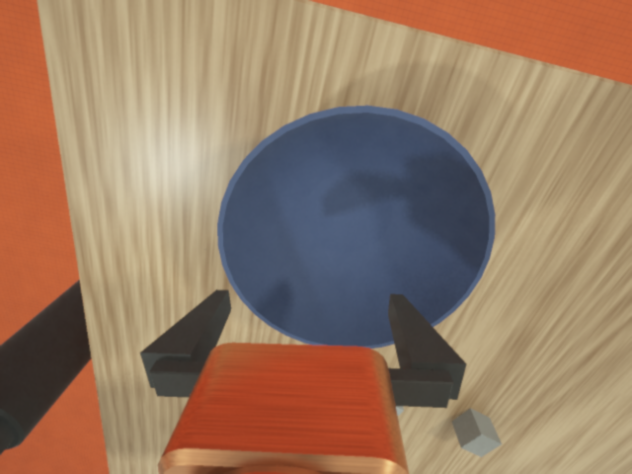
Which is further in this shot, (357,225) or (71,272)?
(71,272)

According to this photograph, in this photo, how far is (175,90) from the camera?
192 millimetres

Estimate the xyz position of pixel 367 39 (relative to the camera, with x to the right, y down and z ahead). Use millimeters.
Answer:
(29, -109, 177)

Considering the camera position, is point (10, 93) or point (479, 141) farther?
point (10, 93)

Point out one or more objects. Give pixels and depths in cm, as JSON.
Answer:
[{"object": "cube", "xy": [476, 433], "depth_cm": 29.7}, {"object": "bowl", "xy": [355, 224], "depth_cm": 22.4}]

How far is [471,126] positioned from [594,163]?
0.278ft

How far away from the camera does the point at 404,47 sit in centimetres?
17.8

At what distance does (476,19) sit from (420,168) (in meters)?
0.687

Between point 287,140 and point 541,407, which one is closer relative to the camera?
point 287,140

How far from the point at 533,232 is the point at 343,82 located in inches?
6.61

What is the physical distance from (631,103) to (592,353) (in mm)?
207

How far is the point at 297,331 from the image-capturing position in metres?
0.209

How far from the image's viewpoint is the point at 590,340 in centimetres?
27.0

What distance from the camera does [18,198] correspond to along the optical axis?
2.933 ft

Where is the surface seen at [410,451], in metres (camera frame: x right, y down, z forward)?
(0.104, 0.237, 0.353)

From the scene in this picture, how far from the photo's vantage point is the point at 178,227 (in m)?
0.235

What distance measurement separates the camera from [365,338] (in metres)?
0.212

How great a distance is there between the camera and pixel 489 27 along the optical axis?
0.672 m
